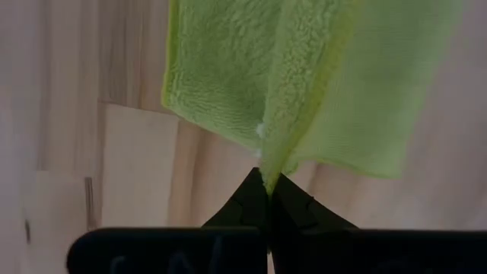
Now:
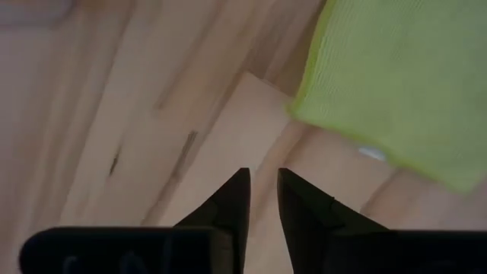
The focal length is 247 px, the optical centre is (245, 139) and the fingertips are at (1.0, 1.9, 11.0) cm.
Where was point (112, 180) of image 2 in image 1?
[34, 246]
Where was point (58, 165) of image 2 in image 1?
out of view
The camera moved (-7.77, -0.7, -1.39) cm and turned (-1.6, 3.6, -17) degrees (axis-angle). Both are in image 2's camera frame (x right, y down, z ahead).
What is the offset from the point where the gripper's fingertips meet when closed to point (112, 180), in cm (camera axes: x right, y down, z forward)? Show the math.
In image 1: (34, 246)
Lens distortion: small
With the camera's turn undone = (34, 246) rotated by (1.6, -3.6, 17) degrees = (-15, 172)
Parallax in x = -15 − 112 = -127 px
Pixels from centre = -15 − 245 = -260 px
Depth = (focal length × move right − pixels from centre × move ahead) / parallax = (247 × (-7.77) − (-260) × (-1.39)) / (-127) = (-1919.19 − 361.4) / (-127) = -2280.59 / (-127) = 18.0 cm
Right of the camera = (x − centre x) × depth / focal length = (112 − 245) × 18.0 / 247 = -9.7 cm
Down from the camera = (y − centre y) × depth / focal length = (180 − 139) × 18.0 / 247 = 3.0 cm
Offset = (right, down, depth) − fingertips = (-9.7, 3.0, 18.0) − (1.0, 1.9, 11.0) = (-10.7, 1.1, 7.0) cm
Between the fingers? no
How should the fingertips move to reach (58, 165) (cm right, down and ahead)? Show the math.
In image 1: out of view, so can't triangulate
Depth ≈ 16.9 cm
Right of the camera = (x − centre x) × depth / focal length = (58 − 245) × 16.9 / 247 = -12.8 cm
Down from the camera = (y − centre y) × depth / focal length = (165 − 139) × 16.9 / 247 = 1.8 cm
Offset = (right, down, depth) − fingertips = (-12.8, 1.8, 16.9) − (1.0, 1.9, 11.0) = (-13.8, -0.1, 5.9) cm
Between the fingers? no
